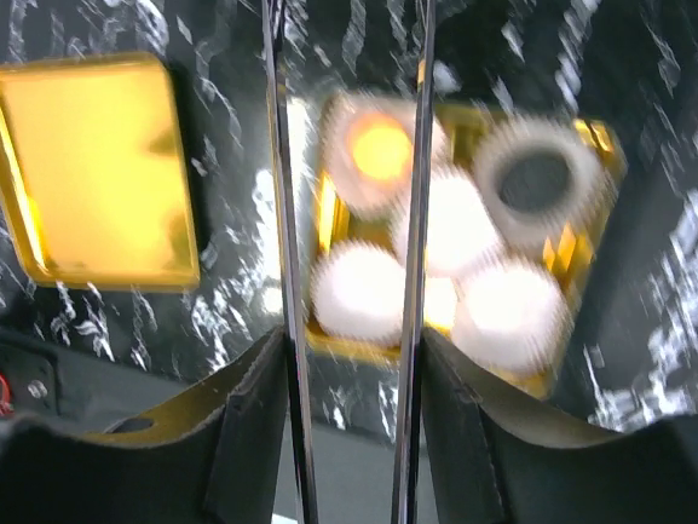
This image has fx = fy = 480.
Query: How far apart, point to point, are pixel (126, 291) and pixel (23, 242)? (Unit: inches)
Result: ~4.0 in
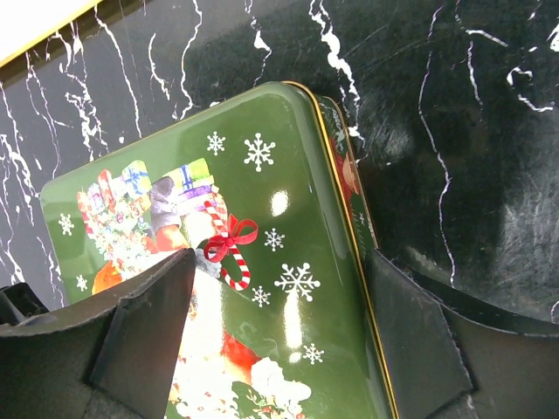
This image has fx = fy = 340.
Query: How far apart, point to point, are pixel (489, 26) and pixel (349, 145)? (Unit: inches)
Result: ~3.0 in
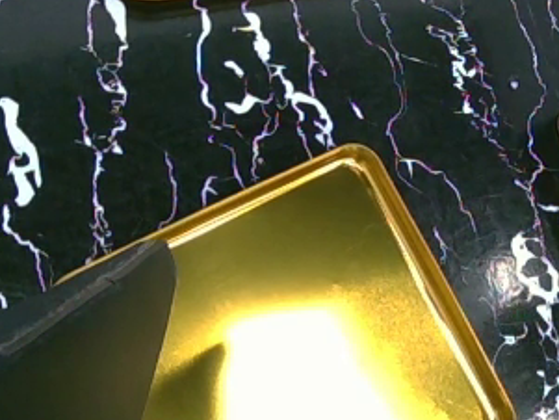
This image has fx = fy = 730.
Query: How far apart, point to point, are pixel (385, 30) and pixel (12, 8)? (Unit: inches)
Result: ~7.6 in
